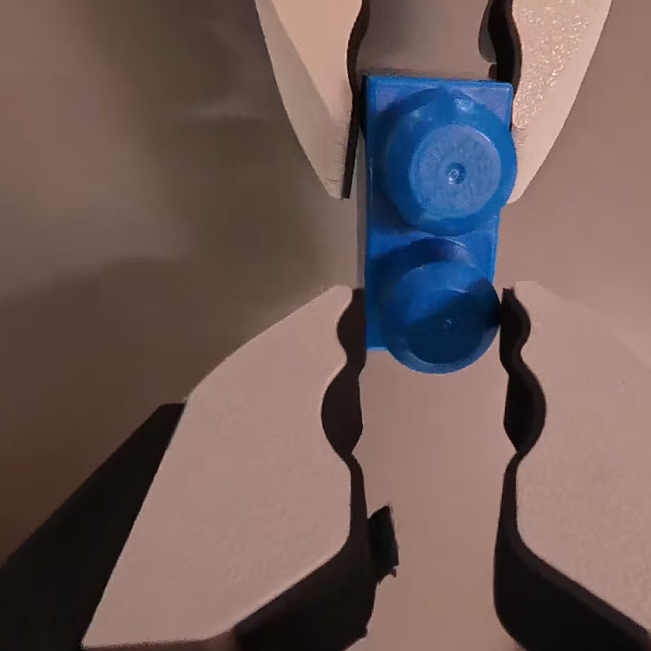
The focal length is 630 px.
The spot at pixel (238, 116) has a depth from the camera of 26.2 cm.
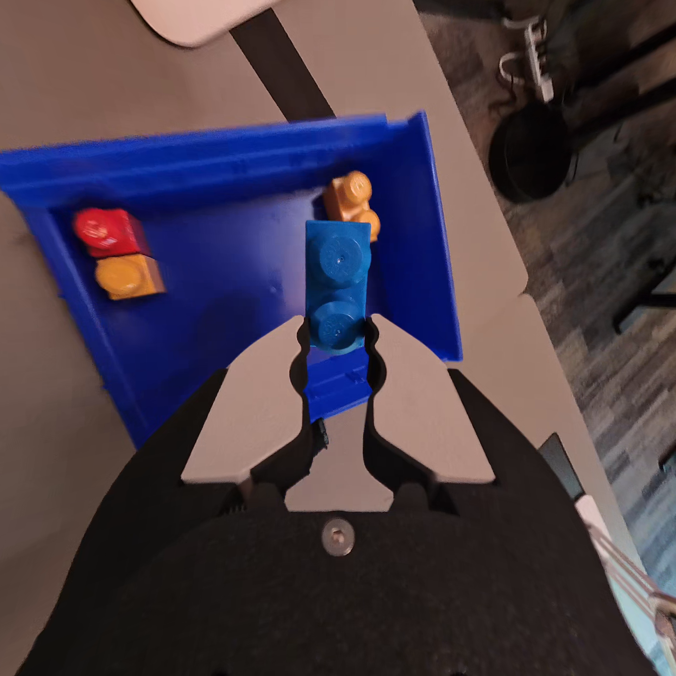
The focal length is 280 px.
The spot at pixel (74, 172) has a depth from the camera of 17.2 cm.
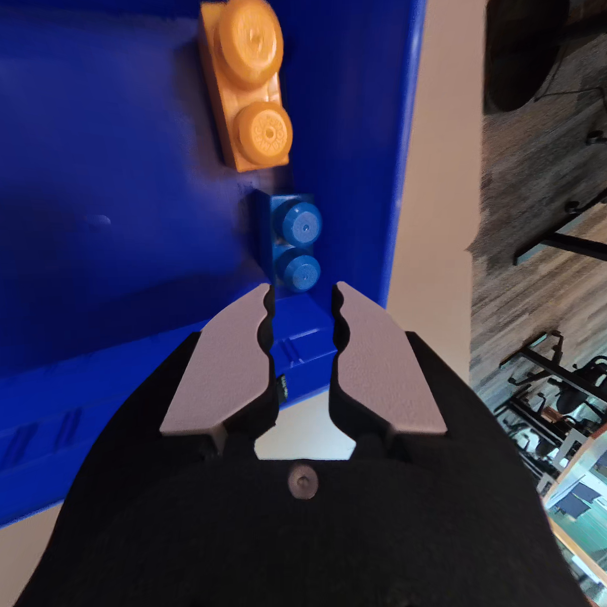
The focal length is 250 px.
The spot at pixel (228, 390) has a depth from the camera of 7.2 cm.
